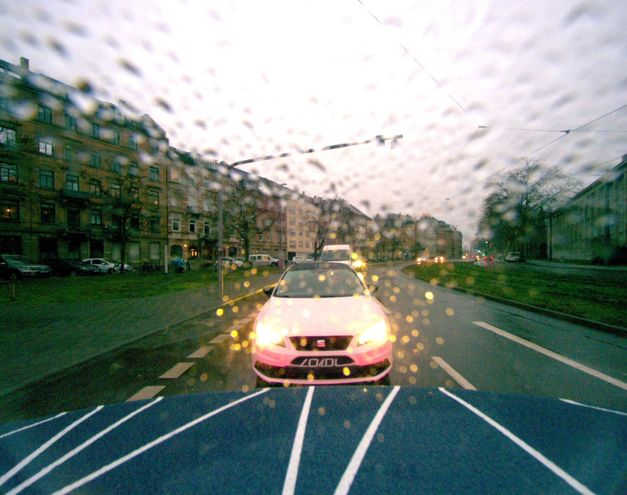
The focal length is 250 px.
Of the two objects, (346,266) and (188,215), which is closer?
(346,266)

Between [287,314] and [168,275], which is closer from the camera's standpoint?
[287,314]

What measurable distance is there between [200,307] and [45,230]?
2969 centimetres

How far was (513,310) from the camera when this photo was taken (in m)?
7.00

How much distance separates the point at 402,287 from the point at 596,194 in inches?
2060

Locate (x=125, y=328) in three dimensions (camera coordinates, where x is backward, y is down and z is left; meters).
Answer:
(-6.02, 1.96, 4.57)

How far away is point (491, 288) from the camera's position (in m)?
11.0

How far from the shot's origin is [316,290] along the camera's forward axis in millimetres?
5743

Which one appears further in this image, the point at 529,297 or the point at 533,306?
the point at 529,297

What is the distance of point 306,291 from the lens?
5740mm

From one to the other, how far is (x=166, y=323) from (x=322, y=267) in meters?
6.46

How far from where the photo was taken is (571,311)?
253 inches

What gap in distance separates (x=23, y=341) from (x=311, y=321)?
20.4 feet

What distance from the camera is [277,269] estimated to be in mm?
29689

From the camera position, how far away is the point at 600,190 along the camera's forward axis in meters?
39.7

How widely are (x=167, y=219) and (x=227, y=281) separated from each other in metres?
25.6

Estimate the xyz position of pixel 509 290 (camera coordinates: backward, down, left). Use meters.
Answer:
(-10.44, 1.80, -8.13)

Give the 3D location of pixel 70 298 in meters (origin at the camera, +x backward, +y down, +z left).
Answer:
(-9.79, 2.00, 9.54)

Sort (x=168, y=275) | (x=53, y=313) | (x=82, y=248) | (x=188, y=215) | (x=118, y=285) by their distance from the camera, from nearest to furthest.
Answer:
(x=53, y=313)
(x=118, y=285)
(x=168, y=275)
(x=82, y=248)
(x=188, y=215)

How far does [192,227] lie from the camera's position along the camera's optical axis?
45349 millimetres

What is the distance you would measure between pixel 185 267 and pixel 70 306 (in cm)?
1423

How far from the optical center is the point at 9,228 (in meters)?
24.0

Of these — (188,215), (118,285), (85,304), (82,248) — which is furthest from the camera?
(188,215)
